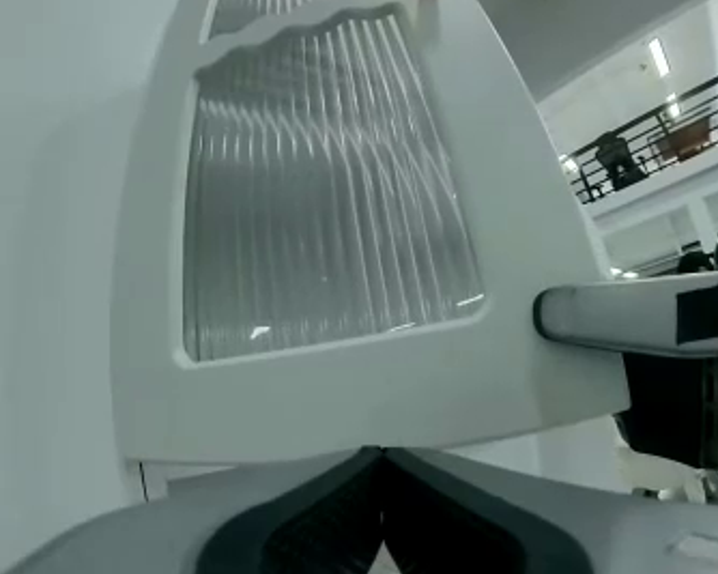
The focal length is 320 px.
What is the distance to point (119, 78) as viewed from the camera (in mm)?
433

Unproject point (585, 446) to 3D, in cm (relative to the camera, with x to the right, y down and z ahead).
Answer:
(69.4, 48.9, 80.6)

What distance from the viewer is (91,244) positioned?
351 mm

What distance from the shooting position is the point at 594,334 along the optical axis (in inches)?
4.22

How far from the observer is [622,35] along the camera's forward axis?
3.328 meters

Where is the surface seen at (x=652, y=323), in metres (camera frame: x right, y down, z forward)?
(0.102, 0.012, 0.089)

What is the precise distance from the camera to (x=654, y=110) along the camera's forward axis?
131.03 inches

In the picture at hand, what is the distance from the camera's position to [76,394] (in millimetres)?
290

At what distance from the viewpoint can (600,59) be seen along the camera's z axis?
12.038 feet

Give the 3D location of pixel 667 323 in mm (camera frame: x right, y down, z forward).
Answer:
(106, 12, 85)

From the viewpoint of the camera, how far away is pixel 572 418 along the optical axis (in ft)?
0.430

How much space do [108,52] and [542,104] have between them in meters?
6.054

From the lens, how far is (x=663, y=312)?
0.284 ft
